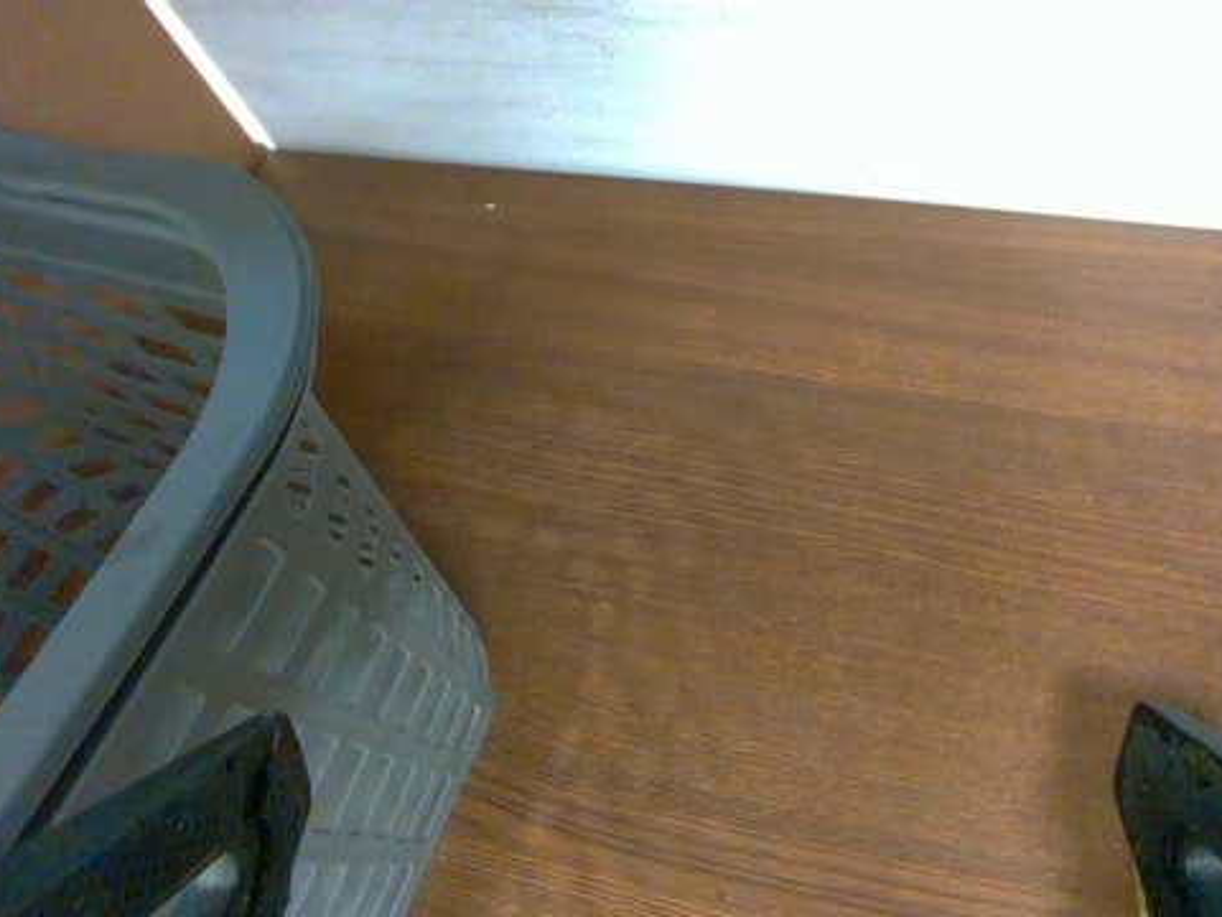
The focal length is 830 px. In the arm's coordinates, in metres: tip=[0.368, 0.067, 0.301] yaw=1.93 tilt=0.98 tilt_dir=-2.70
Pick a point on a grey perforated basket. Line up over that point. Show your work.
Grey perforated basket: pixel (169, 576)
Where the gripper would land: (797, 885)
Error right in the picture ~ -0.103 m
Error up in the picture ~ 0.036 m
Picture right, in the arm's axes = (cos(yaw), sin(yaw)) = (cos(1.93), sin(1.93)) = (-0.352, 0.936)
Picture up, in the arm's axes = (-sin(yaw), cos(yaw)) = (-0.936, -0.352)
Move = error right * picture right + error up * picture up = -0.103 * (-0.352, 0.936) + 0.036 * (-0.936, -0.352) = (0.003, -0.109) m
Goal = tip + move = (0.368, 0.067) + (0.003, -0.109) = (0.371, -0.042) m
Distance to move = sqrt(0.003**2 + (-0.109)**2) = 0.109 m
Lined up already (within 0.02 m)? 0.109 >= 0.02, so no
